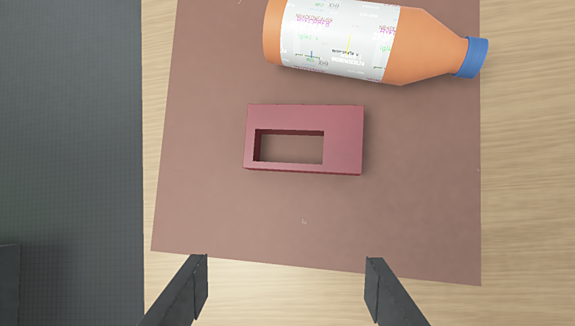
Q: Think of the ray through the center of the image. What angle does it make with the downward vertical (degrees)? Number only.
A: 11
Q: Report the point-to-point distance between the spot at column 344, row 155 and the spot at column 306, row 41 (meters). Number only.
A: 0.10
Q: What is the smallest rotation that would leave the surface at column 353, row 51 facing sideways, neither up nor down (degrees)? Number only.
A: 47
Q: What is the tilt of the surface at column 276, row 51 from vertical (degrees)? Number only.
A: 25
